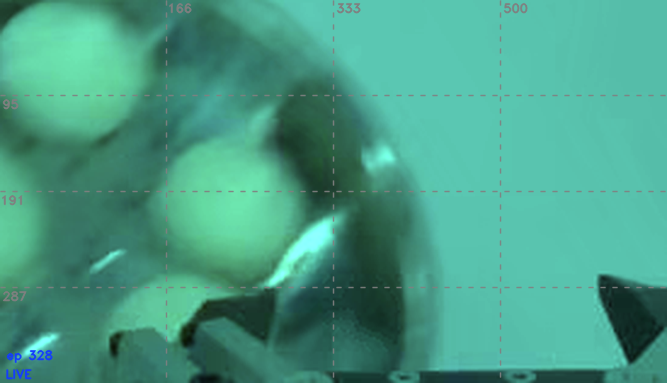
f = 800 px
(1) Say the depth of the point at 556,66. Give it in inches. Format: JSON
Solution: {"estimate_in": 21.6}
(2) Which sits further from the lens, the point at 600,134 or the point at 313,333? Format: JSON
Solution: {"estimate": "point at 600,134"}
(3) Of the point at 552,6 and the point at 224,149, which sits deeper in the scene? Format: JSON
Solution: {"estimate": "point at 552,6"}
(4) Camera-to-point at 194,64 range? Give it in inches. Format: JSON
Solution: {"estimate_in": 17.6}
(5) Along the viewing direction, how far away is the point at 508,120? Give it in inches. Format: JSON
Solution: {"estimate_in": 23.0}
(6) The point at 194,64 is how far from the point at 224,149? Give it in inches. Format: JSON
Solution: {"estimate_in": 2.4}
